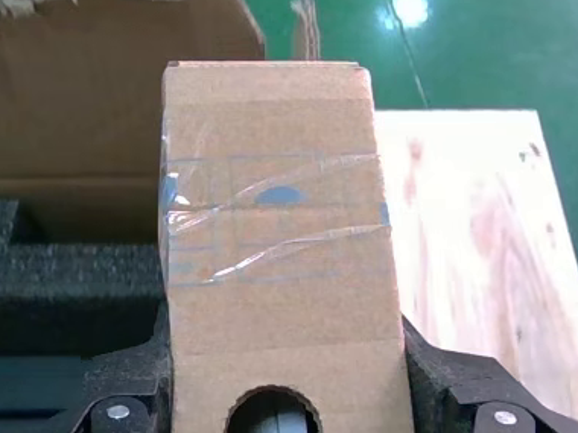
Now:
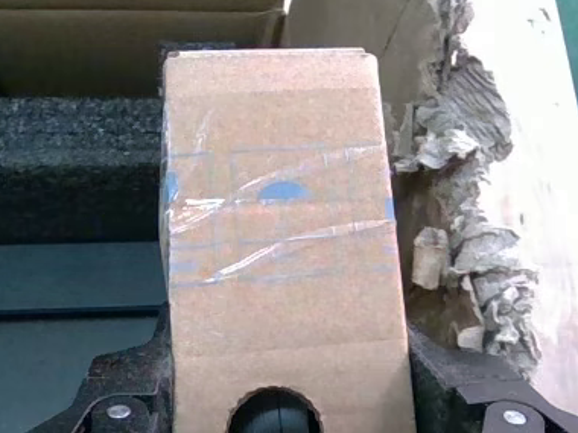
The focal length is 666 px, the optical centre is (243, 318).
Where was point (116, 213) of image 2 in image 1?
[126, 331]
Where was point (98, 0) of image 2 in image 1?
[117, 172]
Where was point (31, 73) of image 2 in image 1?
[65, 223]
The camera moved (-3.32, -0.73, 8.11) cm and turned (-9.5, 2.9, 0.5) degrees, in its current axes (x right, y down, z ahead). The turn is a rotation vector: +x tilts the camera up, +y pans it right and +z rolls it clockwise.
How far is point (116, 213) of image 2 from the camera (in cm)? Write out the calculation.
Same point in image 1: (126, 331)
Lens distortion: small
Corrected for the turn = (126, 331) rotated by (9.5, -2.9, -0.5) degrees = (89, 221)
Shift in x = 89 − 116 = -27 px
Pixels from centre = 89 − 243 = -154 px
Depth = (focal length × move right − pixels from centre × move ahead) ÷ shift = (666 × (-3.32) − (-154) × 8.11) ÷ (-27) = (-2211.12 − (-1248.94)) ÷ (-27) = -962.18 ÷ (-27) = 35.6 cm
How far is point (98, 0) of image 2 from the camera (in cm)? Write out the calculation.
Same point in image 1: (117, 172)
Lens distortion: small
Corrected for the turn = (117, 172) rotated by (9.5, -2.9, -0.5) degrees = (72, 50)
Shift in y = 50 − 0 = 50 px
Pixels from centre = 50 − 318 = -268 px
Depth = (focal length × move down − pixels from centre × move ahead) ÷ shift = (666 × (-0.73) − (-268) × 8.11) ÷ 50 = (-486.18 − (-2173.48)) ÷ 50 = 1687.3 ÷ 50 = 33.7 cm
